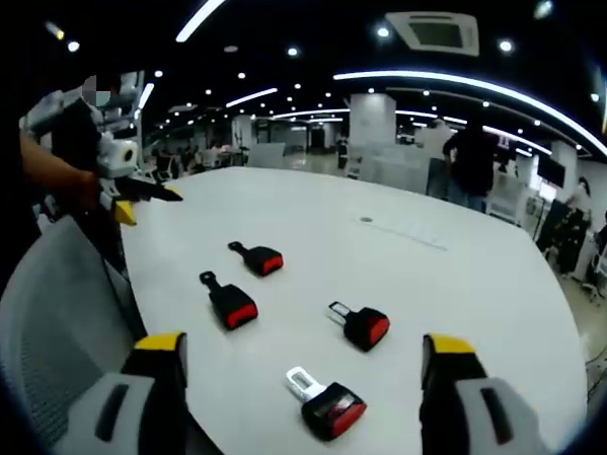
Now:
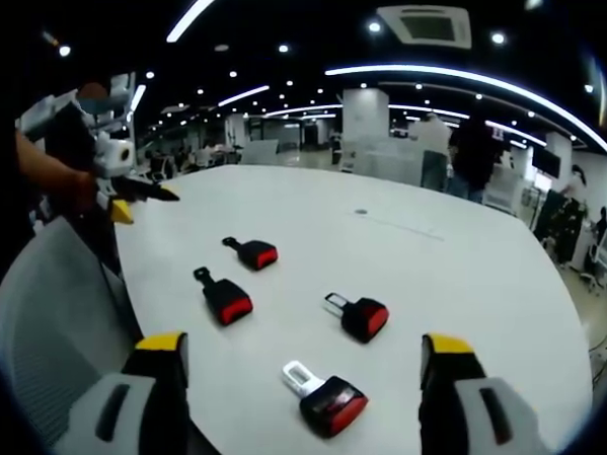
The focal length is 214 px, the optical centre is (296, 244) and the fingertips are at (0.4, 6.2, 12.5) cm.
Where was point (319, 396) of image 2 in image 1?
[321, 401]
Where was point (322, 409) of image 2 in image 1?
[323, 414]
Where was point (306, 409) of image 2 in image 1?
[308, 414]
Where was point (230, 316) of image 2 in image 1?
[236, 321]
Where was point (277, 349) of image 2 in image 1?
[280, 354]
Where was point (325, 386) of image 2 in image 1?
[327, 392]
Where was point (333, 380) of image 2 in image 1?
[334, 386]
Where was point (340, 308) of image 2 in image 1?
[344, 317]
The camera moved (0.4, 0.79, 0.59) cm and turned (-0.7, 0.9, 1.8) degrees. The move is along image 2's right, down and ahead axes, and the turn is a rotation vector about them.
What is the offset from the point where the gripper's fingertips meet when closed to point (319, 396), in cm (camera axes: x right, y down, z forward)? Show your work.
Same point in image 1: (321, 401)
Lens distortion: too large to triangulate
Depth by eye ~ 14.6 cm
Right of the camera ~ 2.0 cm
Down from the camera ~ 12.9 cm
Offset = (right, down, depth) - fingertips = (2.0, 12.9, 14.6) - (0.4, 6.2, 12.5) = (1.6, 6.7, 2.1) cm
Between the fingers? no
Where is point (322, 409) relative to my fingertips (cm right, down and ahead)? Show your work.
Same point in image 1: (323, 414)
Lens distortion: too large to triangulate
Depth by eye ~ 13.5 cm
Right of the camera ~ 2.2 cm
Down from the camera ~ 13.5 cm
Offset = (right, down, depth) - fingertips = (2.2, 13.5, 13.5) - (0.4, 6.2, 12.5) = (1.8, 7.3, 1.0) cm
Between the fingers? no
